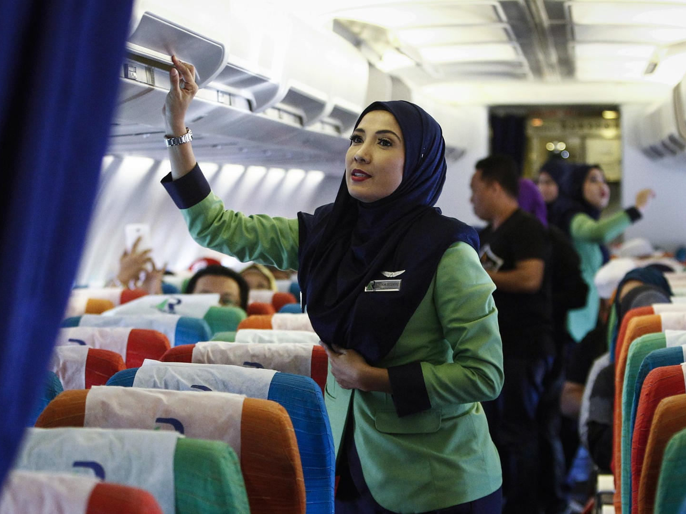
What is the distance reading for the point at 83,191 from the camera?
976mm

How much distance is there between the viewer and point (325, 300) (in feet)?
6.14

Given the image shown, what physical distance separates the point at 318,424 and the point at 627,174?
13.3 metres

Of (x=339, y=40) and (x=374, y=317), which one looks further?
(x=339, y=40)

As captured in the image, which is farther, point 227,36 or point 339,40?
point 339,40

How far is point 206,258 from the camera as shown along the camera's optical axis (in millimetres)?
8647

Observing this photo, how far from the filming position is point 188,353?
2.48m

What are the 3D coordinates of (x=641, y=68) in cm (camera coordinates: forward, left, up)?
(1005, -376, 237)

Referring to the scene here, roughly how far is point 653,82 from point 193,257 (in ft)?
22.8

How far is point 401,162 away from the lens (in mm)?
1868

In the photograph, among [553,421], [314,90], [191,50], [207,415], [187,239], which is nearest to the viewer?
[207,415]

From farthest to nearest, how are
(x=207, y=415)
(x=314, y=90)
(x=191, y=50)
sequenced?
1. (x=314, y=90)
2. (x=191, y=50)
3. (x=207, y=415)

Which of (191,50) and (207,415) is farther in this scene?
(191,50)

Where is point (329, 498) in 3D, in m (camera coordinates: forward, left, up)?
(1.85, 0.03, -0.55)

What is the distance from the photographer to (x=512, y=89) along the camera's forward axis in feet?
42.2

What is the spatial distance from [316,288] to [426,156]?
16.2 inches

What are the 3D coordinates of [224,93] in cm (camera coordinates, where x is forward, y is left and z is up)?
(444, 65, 90)

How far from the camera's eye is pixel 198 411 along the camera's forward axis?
5.55 feet

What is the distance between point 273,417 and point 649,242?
43.8ft

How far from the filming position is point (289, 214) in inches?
352

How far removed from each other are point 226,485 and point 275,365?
1.10 meters

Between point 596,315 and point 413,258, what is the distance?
5.50 m

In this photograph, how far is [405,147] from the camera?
6.12 ft
